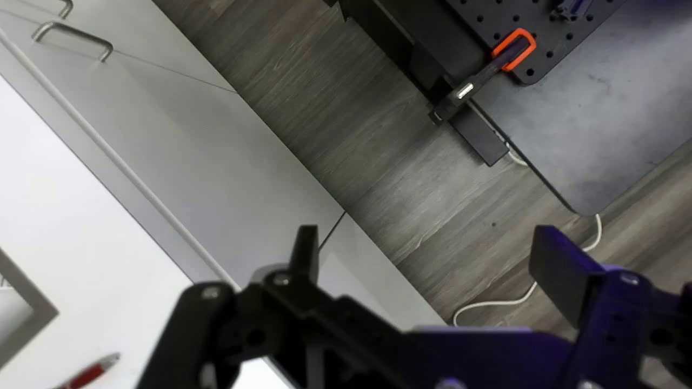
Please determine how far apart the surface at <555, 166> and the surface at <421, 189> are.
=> Roughly 76.0 centimeters.
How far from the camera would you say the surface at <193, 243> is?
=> The camera is 40.7 centimeters from the surface at <193, 243>.
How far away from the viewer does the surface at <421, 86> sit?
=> 111.2 centimeters, roughly.
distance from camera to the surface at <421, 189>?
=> 119.3 centimeters.
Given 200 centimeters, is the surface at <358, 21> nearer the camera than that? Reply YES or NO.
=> YES
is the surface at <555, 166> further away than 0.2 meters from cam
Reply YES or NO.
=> YES
